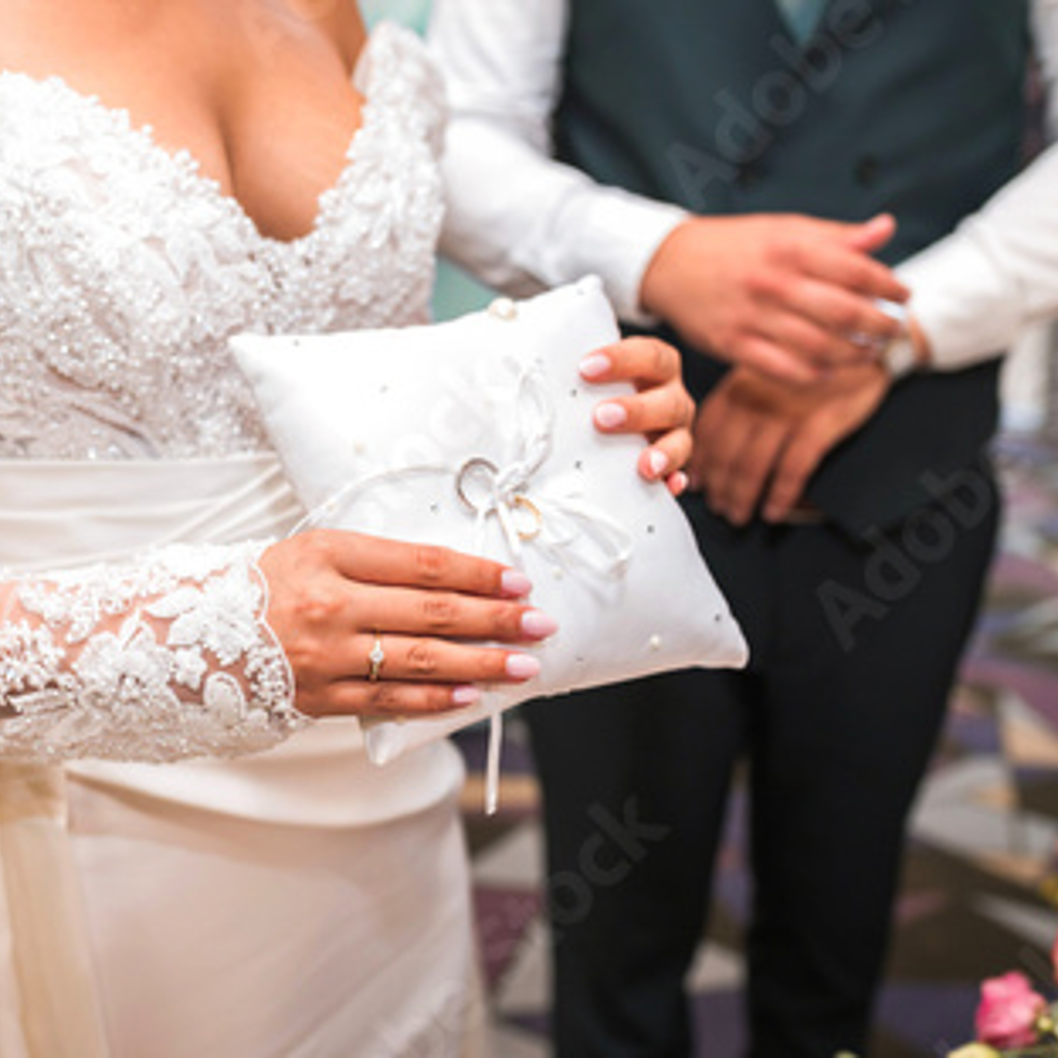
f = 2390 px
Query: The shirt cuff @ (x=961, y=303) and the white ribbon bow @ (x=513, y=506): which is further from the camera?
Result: The shirt cuff.
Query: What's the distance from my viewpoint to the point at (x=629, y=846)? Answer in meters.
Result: 1.69 m.
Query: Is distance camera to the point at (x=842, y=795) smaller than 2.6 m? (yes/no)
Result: Yes.
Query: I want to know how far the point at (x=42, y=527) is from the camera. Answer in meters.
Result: 1.30 m.
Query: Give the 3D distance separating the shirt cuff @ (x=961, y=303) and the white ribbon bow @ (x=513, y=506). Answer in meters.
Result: 0.49 m.
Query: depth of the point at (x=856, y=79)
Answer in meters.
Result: 1.54 m.
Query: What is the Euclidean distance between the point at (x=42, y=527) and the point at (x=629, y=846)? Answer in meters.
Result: 0.58 m.
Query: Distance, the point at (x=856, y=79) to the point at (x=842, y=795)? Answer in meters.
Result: 0.50 m.
